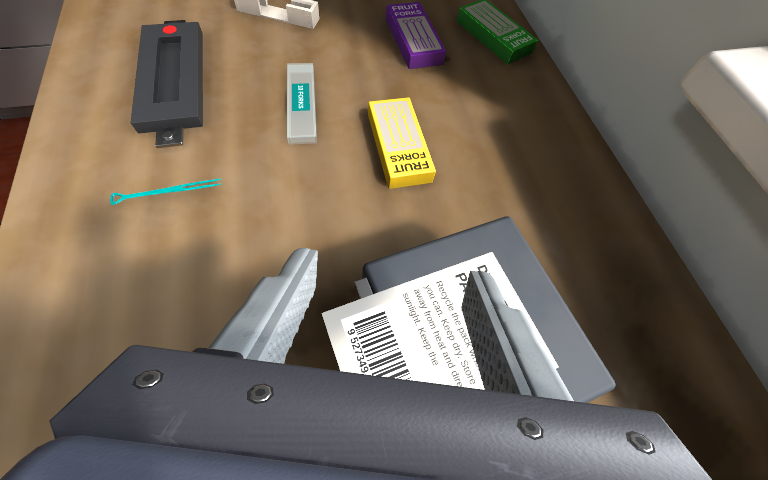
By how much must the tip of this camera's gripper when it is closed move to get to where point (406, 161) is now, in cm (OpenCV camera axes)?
(1.8, -9.1, 17.2)

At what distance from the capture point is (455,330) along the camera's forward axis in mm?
207

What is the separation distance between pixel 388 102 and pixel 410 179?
0.094 m

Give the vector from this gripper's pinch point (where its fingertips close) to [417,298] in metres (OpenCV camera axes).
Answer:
(0.017, 0.017, 0.051)

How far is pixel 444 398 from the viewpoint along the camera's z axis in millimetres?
71

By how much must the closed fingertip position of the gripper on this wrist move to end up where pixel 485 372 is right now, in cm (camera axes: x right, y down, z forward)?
(3.1, 2.7, -4.2)

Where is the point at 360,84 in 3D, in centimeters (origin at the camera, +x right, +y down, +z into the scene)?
(-2.6, -17.5, 40.4)

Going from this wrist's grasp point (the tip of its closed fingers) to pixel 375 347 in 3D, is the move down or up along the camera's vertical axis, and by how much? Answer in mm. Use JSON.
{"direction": "down", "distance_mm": 42}

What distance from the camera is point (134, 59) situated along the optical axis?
1.301ft

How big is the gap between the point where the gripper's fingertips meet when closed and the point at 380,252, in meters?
0.147

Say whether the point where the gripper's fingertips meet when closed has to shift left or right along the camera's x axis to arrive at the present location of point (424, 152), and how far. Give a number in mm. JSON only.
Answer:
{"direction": "right", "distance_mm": 35}

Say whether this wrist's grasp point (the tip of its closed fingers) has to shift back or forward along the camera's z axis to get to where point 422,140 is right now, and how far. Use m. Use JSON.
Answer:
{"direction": "forward", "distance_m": 0.185}

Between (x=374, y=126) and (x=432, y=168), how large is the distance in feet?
0.247

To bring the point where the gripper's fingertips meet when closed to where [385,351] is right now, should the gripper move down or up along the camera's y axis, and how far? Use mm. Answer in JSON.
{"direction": "down", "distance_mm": 44}

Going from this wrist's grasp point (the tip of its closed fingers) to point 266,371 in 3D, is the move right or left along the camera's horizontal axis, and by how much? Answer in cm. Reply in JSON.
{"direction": "left", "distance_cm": 2.7}

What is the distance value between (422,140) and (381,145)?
1.60 inches

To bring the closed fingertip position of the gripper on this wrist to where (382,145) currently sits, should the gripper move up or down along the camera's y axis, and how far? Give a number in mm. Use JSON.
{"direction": "up", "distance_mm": 108}

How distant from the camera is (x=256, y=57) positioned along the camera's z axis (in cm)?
41.2

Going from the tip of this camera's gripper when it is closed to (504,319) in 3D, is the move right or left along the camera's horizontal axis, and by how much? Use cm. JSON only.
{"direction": "right", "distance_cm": 3.8}

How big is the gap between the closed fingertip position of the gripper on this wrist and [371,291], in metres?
0.054
